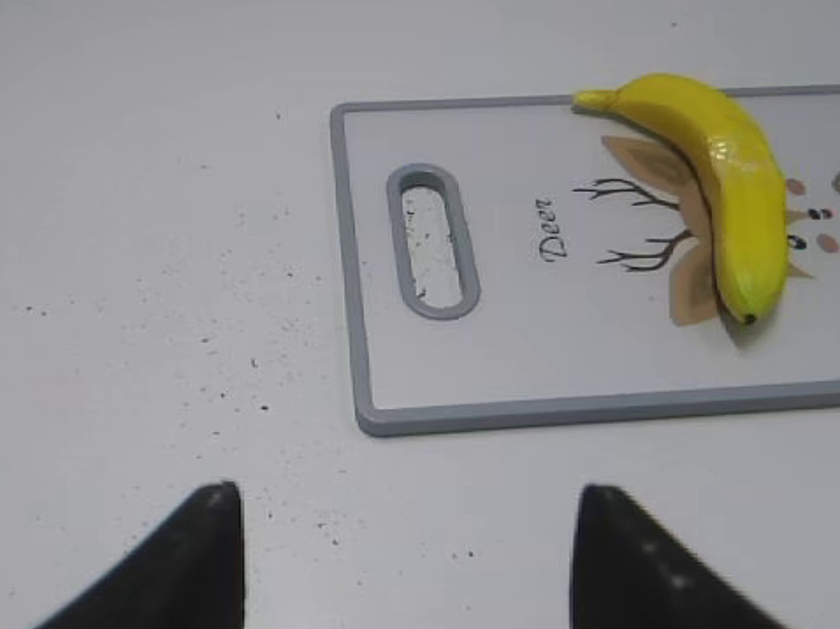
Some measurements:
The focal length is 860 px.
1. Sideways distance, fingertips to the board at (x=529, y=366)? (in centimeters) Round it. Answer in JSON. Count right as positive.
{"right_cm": 6}
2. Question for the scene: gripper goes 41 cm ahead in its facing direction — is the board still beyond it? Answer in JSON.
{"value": false}
